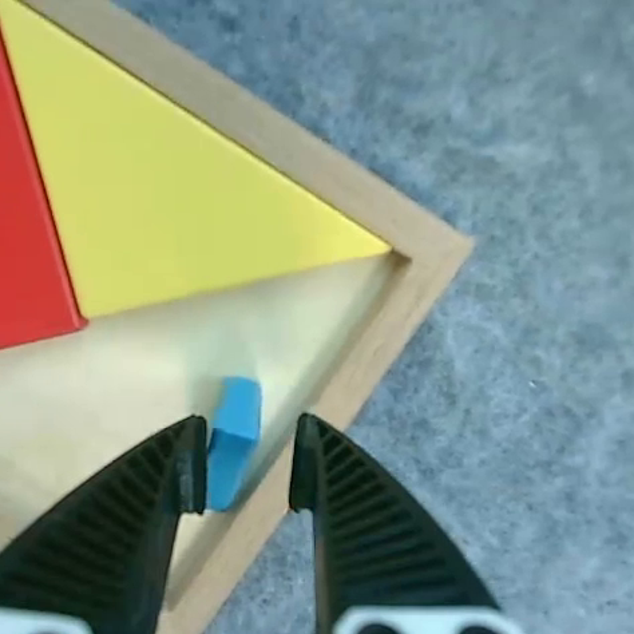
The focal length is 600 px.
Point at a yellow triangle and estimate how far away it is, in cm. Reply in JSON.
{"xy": [166, 210], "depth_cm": 12.6}
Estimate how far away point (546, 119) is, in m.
0.132
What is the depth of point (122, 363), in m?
0.142
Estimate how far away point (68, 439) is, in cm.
14.5
